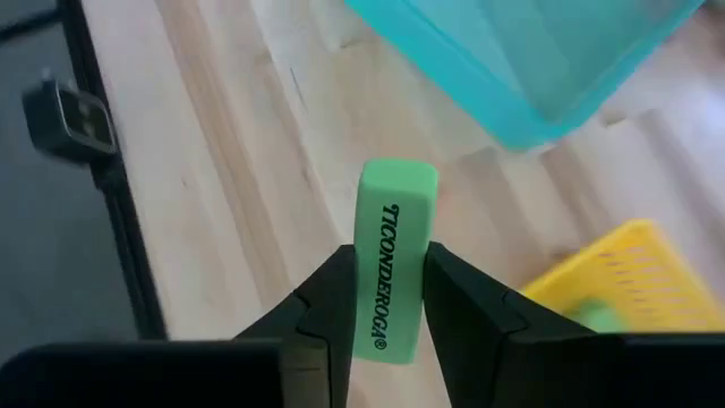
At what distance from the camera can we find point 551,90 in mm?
290

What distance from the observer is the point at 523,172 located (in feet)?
0.91

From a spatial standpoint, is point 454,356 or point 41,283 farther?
point 41,283

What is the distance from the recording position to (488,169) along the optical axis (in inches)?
10.99

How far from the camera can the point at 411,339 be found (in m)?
0.10

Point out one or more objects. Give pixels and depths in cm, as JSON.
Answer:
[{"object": "light-green block", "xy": [390, 272], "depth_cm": 9.9}]

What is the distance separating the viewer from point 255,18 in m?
0.31

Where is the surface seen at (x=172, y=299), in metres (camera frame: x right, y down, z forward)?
(-0.138, 0.072, 0.270)

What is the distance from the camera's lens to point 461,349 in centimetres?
7.6

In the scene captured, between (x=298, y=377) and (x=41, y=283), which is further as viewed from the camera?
(x=41, y=283)

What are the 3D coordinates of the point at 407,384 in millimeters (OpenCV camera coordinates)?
(33, 126, 252)

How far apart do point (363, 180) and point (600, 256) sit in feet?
0.79

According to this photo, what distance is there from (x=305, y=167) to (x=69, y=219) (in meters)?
1.25

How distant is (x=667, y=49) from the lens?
0.29m

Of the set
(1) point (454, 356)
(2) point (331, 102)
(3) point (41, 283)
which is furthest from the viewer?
(3) point (41, 283)

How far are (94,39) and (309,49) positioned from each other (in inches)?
7.47

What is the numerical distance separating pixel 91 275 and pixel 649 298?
1.36 metres

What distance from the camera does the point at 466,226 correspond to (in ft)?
0.89
